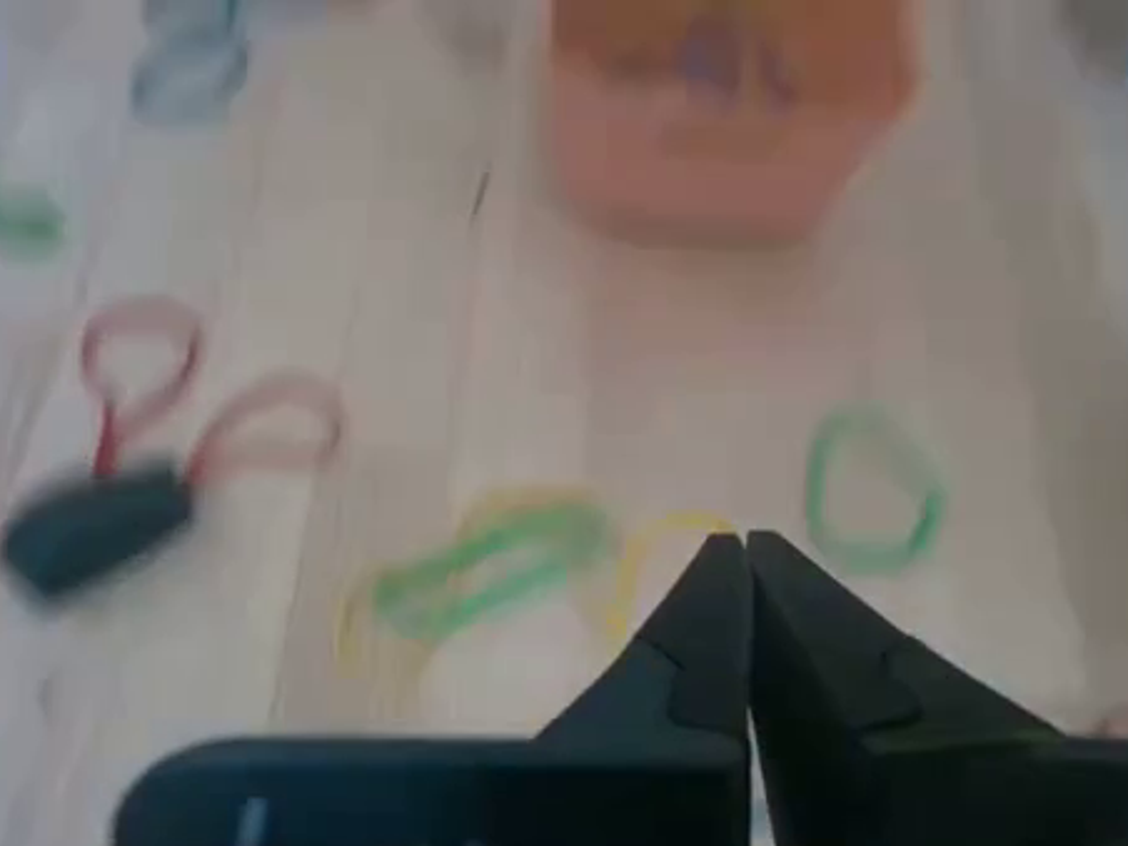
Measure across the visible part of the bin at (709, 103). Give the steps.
Real span ≈ 12.2 cm
Opposite edges: (550, 124), (889, 124)
Span in pixels = 889 - 550 = 339 px
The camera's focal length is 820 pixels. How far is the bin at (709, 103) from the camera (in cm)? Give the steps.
Distance from the camera = focal length × real span / span in pixels = 820 × 12.2 / 339 = 29.5 cm
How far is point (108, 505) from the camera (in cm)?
24.1
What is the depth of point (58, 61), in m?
0.33
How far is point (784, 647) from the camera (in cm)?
7.5
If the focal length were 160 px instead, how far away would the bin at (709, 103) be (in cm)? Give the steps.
Distance from the camera = focal length × real span / span in pixels = 160 × 12.2 / 339 = 5.8 cm
